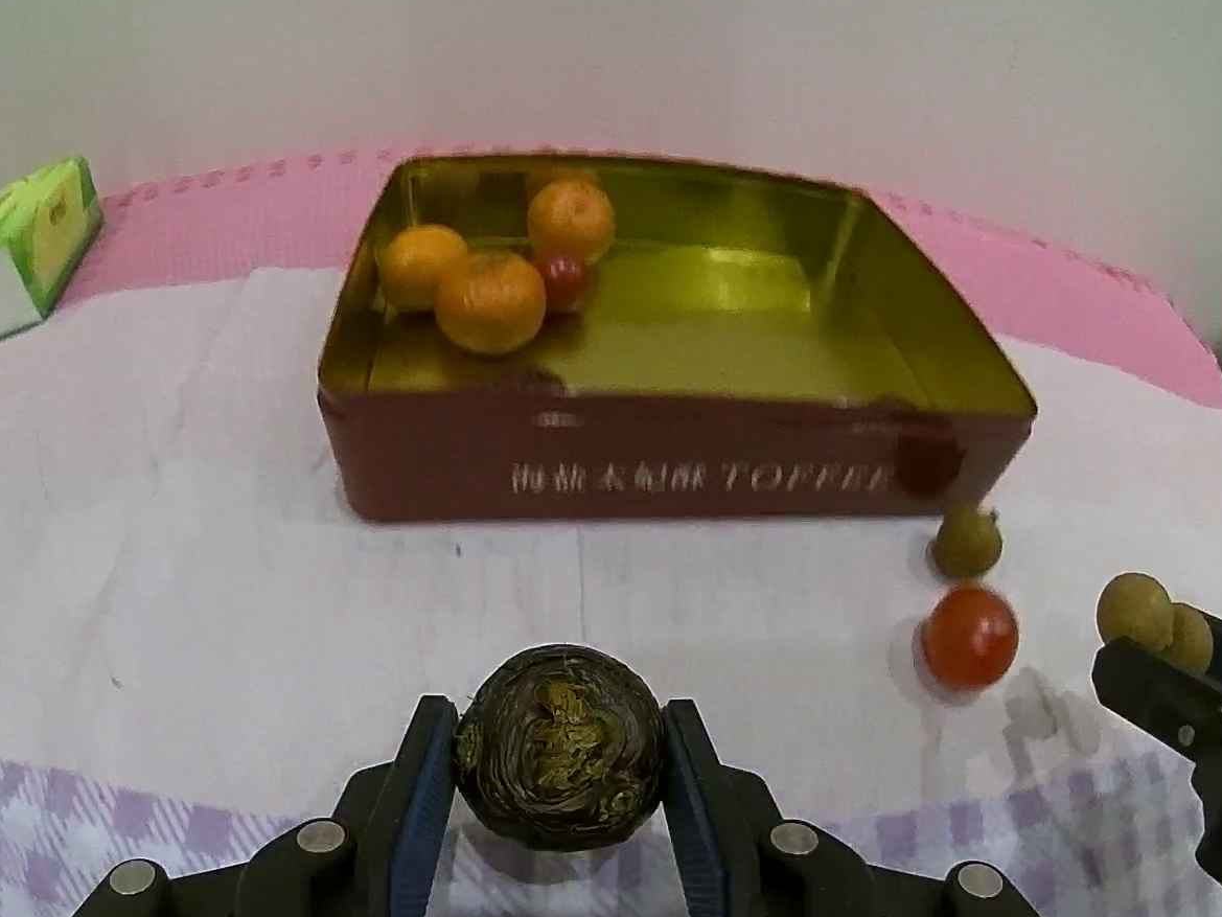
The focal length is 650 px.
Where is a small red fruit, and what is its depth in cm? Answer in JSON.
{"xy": [565, 275], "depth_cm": 24.4}
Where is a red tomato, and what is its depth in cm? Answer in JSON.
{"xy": [971, 639], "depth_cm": 15.4}
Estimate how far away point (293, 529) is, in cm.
19.1
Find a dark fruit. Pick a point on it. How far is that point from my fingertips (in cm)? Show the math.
Where the fingertips would meet: pixel (555, 714), depth ≈ 13.1 cm
Dark fruit: pixel (559, 756), depth ≈ 10.2 cm
Forward = object depth − fingertip depth = 10.2 − 13.1 = -2.9 cm
Right of the fingertips ≈ 0.1 cm
Down from the fingertips ≈ -0.1 cm
Straight-line distance = √(forward² + right² + down²) = √((-2.9)² + 0.1² + (-0.1)²) = 2.9 cm
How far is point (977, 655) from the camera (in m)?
0.153
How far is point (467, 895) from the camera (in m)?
0.134
